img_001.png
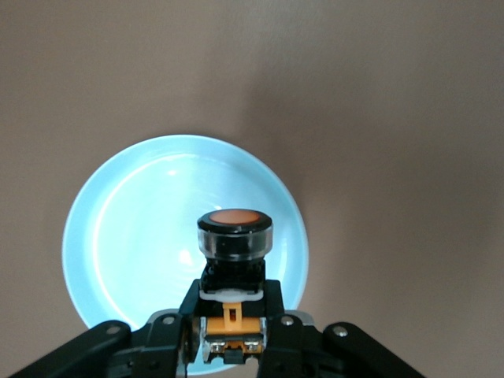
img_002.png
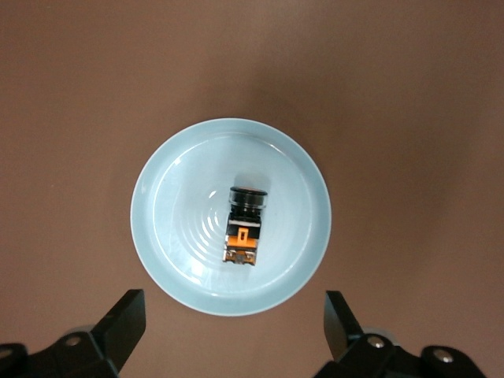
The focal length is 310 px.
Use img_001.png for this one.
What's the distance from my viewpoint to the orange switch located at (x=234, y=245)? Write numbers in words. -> thirteen centimetres
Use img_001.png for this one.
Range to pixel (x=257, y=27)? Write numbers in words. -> twenty-four centimetres
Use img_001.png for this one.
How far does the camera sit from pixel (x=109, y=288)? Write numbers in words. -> twenty-four centimetres
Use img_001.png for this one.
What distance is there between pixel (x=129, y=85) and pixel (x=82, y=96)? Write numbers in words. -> four centimetres
